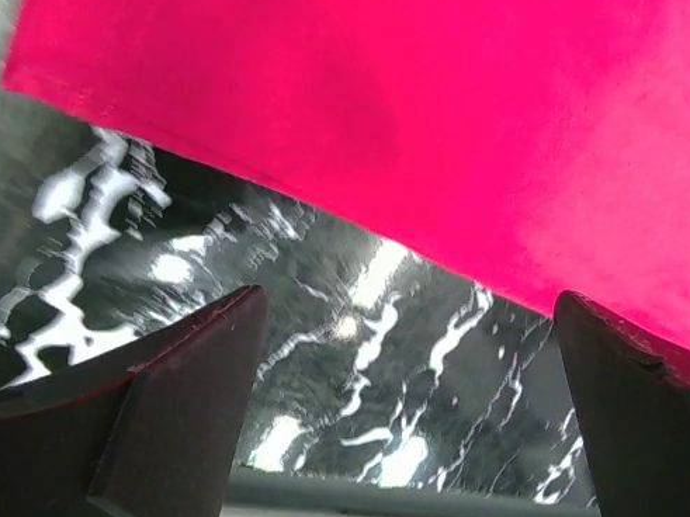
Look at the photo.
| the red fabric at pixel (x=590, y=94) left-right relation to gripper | Right. |
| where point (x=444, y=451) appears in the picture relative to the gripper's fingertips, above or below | Below. |
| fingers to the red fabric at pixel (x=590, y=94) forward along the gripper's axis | 0.085 meters. |
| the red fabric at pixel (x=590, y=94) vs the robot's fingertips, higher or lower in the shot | Higher. |
